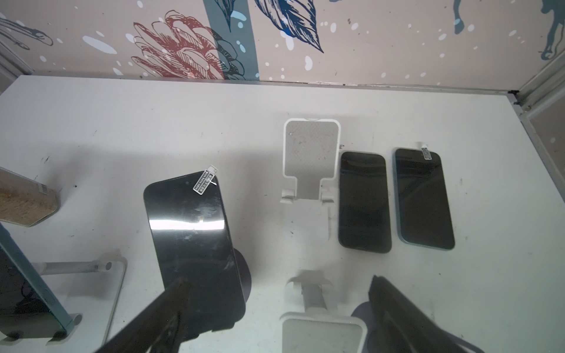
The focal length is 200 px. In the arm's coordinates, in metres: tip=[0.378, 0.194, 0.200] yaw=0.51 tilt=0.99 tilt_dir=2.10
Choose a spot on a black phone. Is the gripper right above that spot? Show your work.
Black phone: at (192, 238)
Spot straight below the gripper: (285, 291)
Error right in the image ~ -0.088 m
Error up in the image ~ 0.043 m
Image right, in the arm's axes = (cos(yaw), sin(yaw)) = (cos(0.51), sin(0.51)) = (0.873, 0.488)
Image up, in the arm's axes = (-sin(yaw), cos(yaw)) = (-0.488, 0.873)
Move = error right * image right + error up * image up = -0.088 * (0.873, 0.488) + 0.043 * (-0.488, 0.873) = (-0.098, -0.005) m
Goal = tip + move = (0.378, 0.194) + (-0.098, -0.005) = (0.280, 0.189) m
Distance to move = sqrt((-0.098)**2 + (-0.005)**2) = 0.098 m
Lined up (within 0.02 m)? 0.098 >= 0.02, so no
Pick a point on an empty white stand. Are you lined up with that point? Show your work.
Empty white stand: at (311, 155)
Spot straight below the gripper: (285, 291)
Error right in the image ~ 0.036 m
Error up in the image ~ 0.131 m
Image right, in the arm's axes = (cos(yaw), sin(yaw)) = (cos(0.51), sin(0.51)) = (0.873, 0.488)
Image up, in the arm's axes = (-sin(yaw), cos(yaw)) = (-0.488, 0.873)
Move = error right * image right + error up * image up = 0.036 * (0.873, 0.488) + 0.131 * (-0.488, 0.873) = (-0.033, 0.132) m
Goal = tip + move = (0.378, 0.194) + (-0.033, 0.132) = (0.345, 0.326) m
Distance to move = sqrt((-0.033)**2 + 0.132**2) = 0.136 m
Lined up (within 0.02 m)? 0.136 >= 0.02, so no
